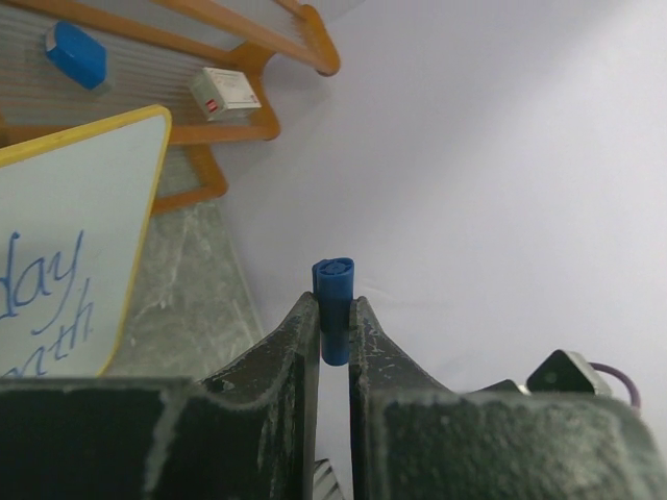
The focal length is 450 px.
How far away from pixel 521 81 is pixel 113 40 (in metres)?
0.557

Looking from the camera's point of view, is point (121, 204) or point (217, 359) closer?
point (121, 204)

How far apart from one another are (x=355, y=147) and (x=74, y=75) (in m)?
0.466

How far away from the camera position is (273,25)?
0.550m

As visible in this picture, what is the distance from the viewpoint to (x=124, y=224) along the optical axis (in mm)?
351

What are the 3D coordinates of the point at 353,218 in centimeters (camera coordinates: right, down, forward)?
(3.6, -5.4, 77.3)

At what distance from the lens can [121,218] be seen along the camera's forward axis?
0.342 meters

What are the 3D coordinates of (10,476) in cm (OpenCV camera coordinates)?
(-2.2, 1.6, 3.2)

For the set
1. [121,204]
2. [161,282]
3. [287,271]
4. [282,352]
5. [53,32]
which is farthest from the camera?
[287,271]

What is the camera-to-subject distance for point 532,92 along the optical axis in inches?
26.46

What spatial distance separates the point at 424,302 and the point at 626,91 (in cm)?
43.2

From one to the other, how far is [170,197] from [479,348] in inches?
20.69

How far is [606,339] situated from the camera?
0.635 metres

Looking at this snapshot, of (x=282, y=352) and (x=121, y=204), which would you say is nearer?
(x=282, y=352)

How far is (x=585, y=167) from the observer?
64.5 cm

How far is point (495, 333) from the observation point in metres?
0.689

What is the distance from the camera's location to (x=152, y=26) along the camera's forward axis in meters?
0.521

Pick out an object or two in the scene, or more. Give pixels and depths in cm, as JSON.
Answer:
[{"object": "small blue cap", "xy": [334, 276], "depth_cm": 13.2}]
